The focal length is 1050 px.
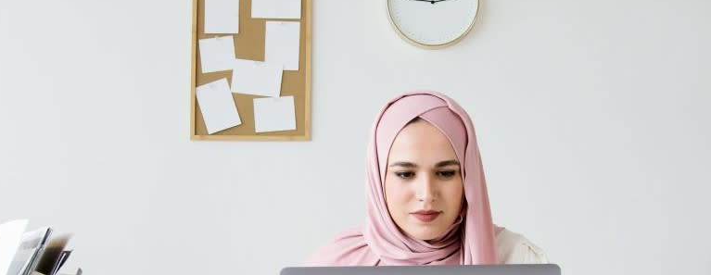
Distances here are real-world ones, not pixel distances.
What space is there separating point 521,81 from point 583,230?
46cm

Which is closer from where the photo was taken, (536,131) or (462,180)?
(462,180)

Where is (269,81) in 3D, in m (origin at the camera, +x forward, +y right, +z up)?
(3.02, -0.25, 0.16)

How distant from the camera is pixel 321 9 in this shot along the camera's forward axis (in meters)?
3.03

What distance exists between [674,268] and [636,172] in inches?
11.7

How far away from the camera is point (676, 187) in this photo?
301 cm

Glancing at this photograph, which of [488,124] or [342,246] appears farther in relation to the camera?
[488,124]

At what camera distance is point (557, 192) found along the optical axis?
3004mm

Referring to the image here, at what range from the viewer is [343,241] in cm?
211

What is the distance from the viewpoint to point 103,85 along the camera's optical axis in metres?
3.02

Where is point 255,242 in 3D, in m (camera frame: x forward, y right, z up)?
(2.99, -0.28, -0.30)

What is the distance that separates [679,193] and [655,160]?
0.11 m

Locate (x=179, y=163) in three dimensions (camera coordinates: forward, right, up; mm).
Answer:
(3010, -501, -74)

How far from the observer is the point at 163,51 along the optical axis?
119 inches

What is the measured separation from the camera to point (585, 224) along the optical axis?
9.85ft

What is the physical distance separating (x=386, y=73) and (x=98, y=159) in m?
0.85

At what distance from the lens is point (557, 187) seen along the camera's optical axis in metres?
3.00

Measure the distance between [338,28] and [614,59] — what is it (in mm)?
803

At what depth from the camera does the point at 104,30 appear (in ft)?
9.94

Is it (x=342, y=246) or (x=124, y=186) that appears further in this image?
(x=124, y=186)

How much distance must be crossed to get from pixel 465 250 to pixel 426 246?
3.2 inches
